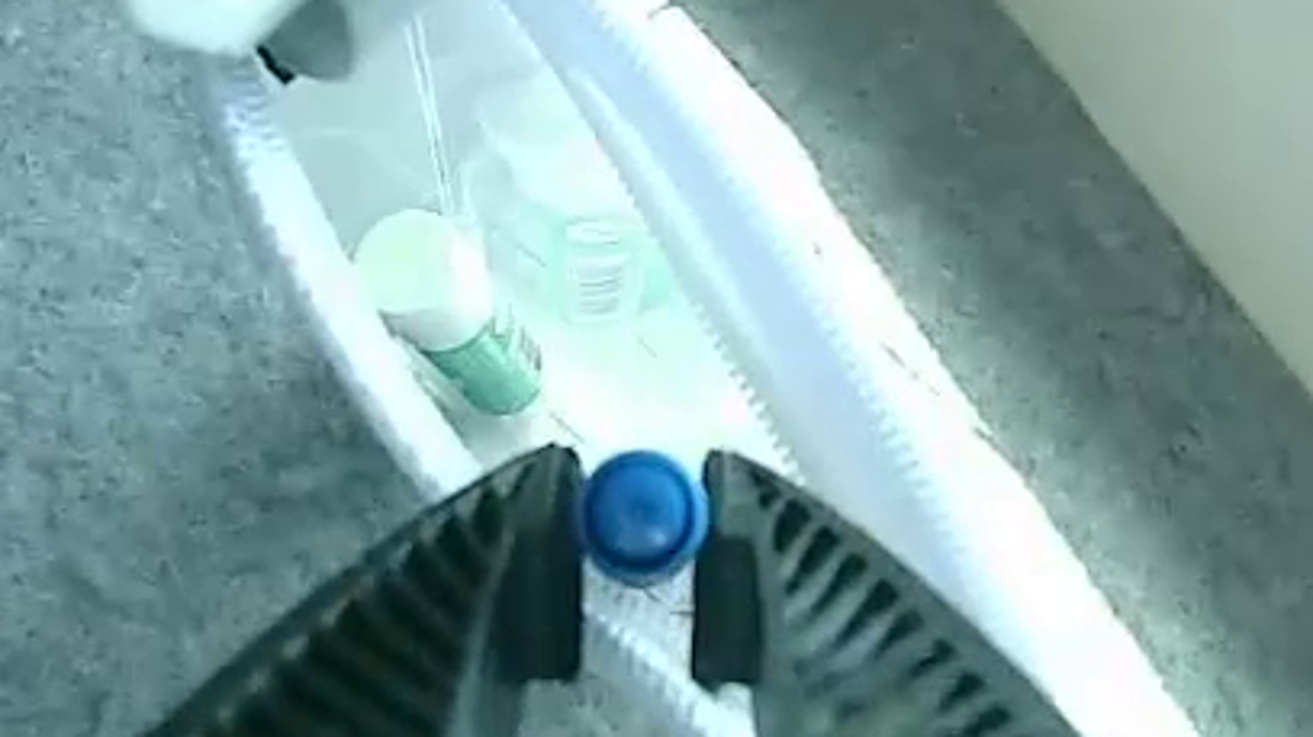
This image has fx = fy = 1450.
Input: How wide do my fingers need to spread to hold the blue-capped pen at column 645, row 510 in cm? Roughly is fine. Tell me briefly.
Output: I'd say 1 cm.
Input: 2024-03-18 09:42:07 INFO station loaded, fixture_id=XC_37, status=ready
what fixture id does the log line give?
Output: XC_37
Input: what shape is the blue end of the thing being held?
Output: it's round, like a small disc.
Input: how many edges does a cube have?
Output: a cube has twelve edges.
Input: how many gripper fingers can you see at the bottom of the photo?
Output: two fingers
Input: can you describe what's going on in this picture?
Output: a dark ribbed gripper is holding something blue above an open white pouch or bag with toothed edges. inside it there's a container with a pale top and a green label. the pouch sits on a speckled grey surface, and the lighting looks very bright and greenish.
